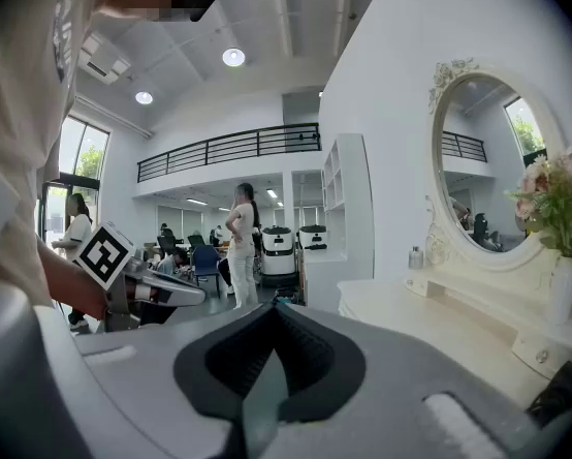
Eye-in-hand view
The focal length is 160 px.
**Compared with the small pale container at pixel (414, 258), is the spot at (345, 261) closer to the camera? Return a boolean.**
false

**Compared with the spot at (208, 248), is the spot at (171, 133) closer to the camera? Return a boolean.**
false

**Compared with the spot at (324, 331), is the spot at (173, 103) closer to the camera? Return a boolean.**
false

